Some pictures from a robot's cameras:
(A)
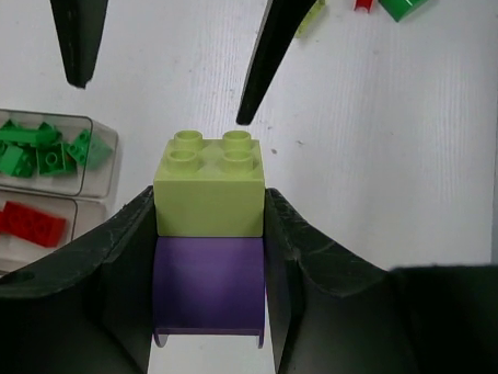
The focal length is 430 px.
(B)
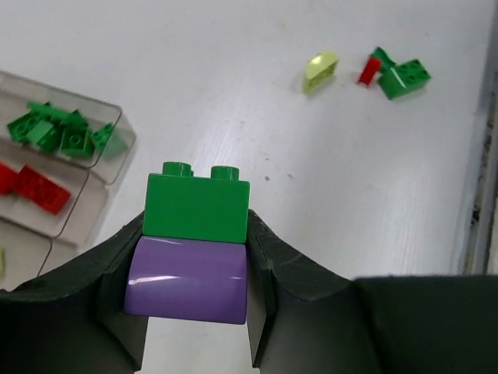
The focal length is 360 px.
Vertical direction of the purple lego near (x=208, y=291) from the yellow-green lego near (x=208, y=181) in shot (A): down
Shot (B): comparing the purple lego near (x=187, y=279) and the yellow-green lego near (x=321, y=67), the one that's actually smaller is the purple lego.
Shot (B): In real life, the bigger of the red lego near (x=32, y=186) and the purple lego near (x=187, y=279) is the red lego.
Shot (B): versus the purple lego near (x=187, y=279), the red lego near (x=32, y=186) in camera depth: farther
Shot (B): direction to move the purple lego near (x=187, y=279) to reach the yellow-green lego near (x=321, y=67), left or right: right
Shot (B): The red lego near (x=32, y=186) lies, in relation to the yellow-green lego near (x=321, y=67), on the left side of it in the image.
